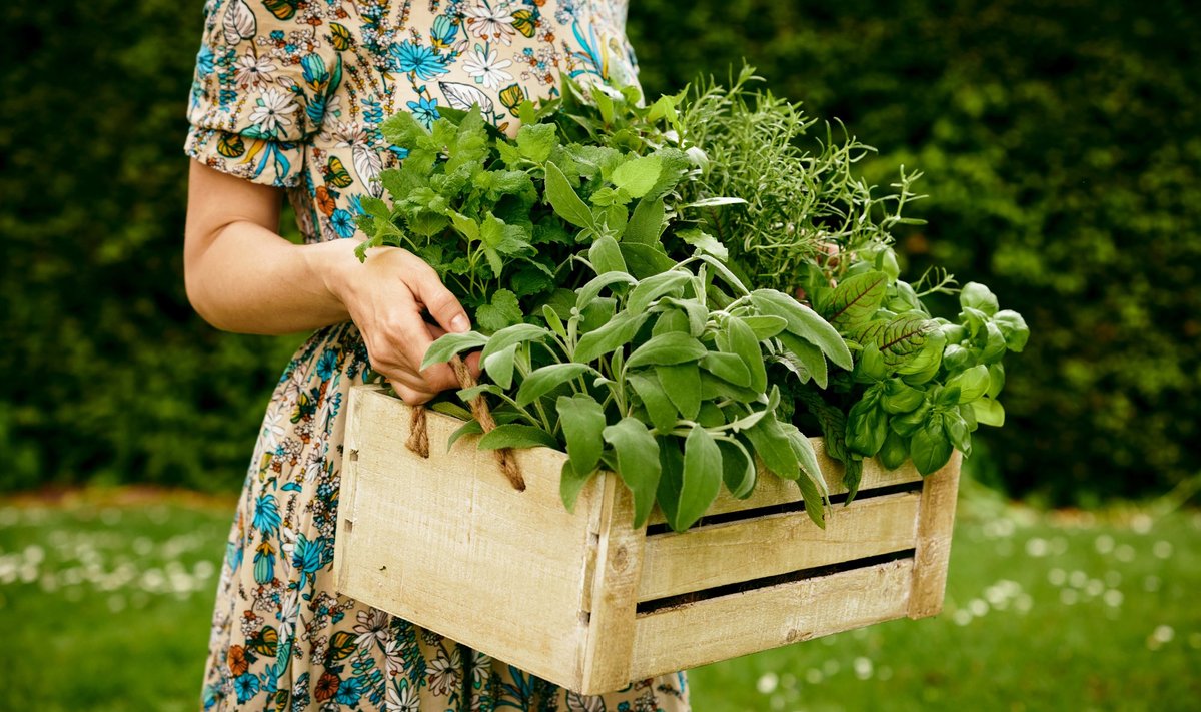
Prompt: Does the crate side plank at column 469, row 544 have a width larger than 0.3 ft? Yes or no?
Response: yes

